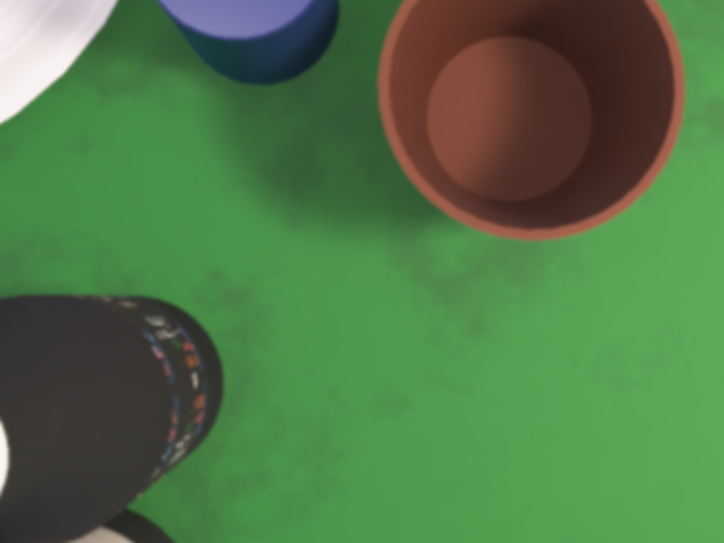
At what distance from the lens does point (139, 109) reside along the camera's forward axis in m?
0.472

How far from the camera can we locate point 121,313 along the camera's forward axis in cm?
35.8

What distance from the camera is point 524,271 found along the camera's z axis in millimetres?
469

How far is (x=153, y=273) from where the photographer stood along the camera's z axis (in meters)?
0.471

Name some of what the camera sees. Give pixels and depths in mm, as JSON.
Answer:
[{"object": "bottle", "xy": [15, 427], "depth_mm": 266}, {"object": "cup", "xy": [532, 87], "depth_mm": 467}]

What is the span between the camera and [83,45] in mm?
455

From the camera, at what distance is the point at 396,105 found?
40.6cm

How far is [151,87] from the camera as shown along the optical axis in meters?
0.472
